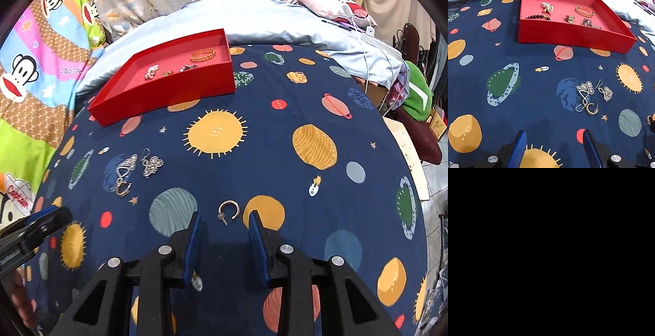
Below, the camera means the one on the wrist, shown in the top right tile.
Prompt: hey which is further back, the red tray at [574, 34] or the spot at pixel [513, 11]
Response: The spot at pixel [513, 11].

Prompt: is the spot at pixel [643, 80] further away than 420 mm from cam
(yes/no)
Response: No.

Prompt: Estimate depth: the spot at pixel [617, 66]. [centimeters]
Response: 25.1 cm.

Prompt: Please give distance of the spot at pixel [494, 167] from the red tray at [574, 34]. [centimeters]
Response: 22.7 cm.

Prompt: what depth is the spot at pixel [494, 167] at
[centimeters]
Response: 6.4 cm.

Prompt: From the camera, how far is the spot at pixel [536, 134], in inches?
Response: 5.9 in.

